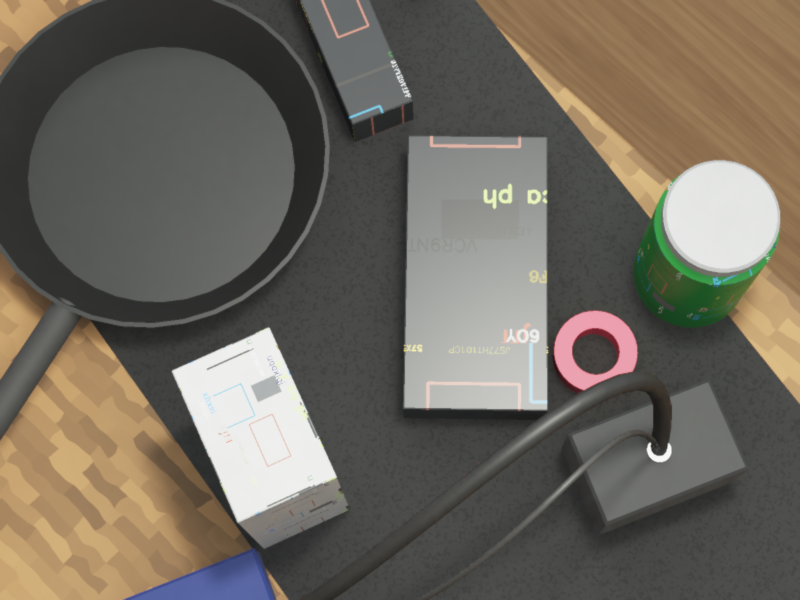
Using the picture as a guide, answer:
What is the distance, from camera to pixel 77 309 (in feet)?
3.788

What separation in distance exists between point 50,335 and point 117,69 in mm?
209

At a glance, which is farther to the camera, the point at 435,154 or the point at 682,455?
the point at 435,154

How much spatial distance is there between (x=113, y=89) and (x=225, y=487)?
1.164 ft

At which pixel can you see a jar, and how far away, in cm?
[706, 243], 105.2 cm

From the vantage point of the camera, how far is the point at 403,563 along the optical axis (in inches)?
45.51

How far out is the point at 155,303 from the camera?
1193 millimetres

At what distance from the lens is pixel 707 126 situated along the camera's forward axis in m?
2.077

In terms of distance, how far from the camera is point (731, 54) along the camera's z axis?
2098 mm

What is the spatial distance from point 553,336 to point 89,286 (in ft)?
1.045

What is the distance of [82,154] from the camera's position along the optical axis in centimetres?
122.3

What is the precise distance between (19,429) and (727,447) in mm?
470

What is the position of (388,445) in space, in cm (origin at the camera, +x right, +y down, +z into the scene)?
(-0.8, 9.8, 117.5)

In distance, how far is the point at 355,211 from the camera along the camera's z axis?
1.213 m

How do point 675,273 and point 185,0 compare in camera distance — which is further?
point 185,0

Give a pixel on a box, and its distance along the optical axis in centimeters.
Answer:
(476,278), 116.2 centimeters

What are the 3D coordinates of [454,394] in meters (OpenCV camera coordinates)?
(0.036, 0.062, 1.144)

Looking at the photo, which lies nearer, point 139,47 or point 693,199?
point 693,199

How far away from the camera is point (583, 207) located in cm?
121.1
